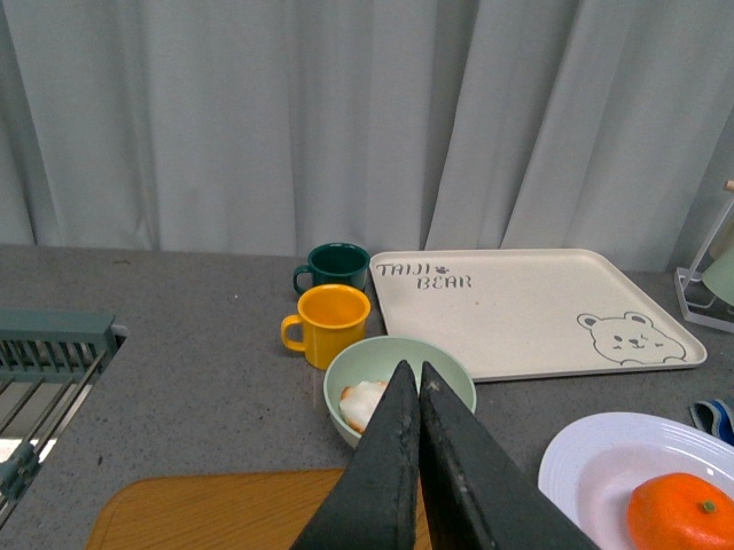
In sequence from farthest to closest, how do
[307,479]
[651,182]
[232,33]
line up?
1. [651,182]
2. [232,33]
3. [307,479]

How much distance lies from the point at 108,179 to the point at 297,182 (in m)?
0.263

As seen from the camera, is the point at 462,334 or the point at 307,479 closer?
the point at 307,479

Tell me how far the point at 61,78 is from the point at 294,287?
1.257ft

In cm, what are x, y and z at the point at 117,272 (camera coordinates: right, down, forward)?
(-35.3, -1.4, 64.6)

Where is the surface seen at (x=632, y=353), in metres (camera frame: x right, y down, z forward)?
(0.320, 0.086, 0.547)

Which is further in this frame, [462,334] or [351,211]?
[351,211]

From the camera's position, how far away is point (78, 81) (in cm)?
56.2

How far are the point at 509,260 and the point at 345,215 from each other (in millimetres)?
261

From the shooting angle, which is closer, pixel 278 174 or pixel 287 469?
pixel 287 469

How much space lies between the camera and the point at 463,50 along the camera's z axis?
0.559 meters

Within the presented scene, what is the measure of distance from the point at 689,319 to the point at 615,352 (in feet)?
0.526

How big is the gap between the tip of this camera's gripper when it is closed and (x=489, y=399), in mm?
406

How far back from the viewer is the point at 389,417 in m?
0.078

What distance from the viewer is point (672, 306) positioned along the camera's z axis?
647mm

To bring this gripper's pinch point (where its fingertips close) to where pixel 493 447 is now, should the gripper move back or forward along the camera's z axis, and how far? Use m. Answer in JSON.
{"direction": "back", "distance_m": 0.030}

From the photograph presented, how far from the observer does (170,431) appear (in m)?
0.417

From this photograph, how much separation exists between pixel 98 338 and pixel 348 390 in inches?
12.38

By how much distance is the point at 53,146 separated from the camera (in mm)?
598

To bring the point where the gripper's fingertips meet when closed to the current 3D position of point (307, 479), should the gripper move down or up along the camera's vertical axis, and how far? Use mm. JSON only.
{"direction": "down", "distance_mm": 141}

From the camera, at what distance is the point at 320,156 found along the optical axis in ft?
2.051

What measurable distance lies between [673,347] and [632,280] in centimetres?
16.9

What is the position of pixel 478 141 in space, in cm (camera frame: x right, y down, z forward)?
(14.9, -18.6, 60.4)

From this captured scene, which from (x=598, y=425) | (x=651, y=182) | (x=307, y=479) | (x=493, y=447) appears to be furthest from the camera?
(x=651, y=182)

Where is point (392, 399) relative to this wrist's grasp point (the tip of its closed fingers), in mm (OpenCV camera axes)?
(-5, 3, -19)

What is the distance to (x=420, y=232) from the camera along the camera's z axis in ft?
2.244

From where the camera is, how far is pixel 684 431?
414 millimetres
